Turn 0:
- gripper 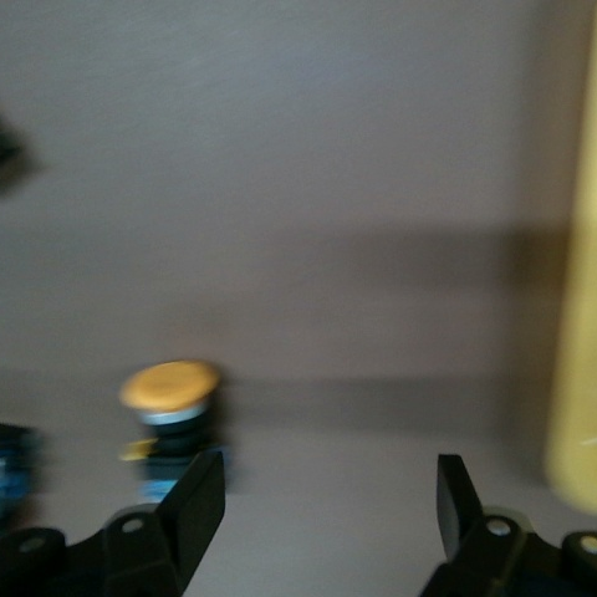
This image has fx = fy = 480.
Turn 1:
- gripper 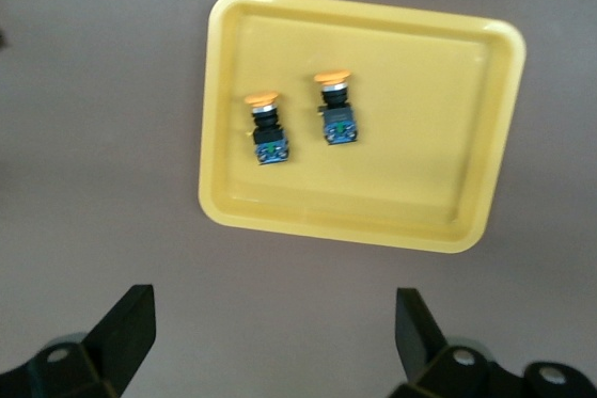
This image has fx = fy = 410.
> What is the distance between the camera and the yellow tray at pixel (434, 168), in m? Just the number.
0.489
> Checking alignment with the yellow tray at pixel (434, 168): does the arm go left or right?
right
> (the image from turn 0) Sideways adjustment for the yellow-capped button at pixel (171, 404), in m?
0.081 to the left
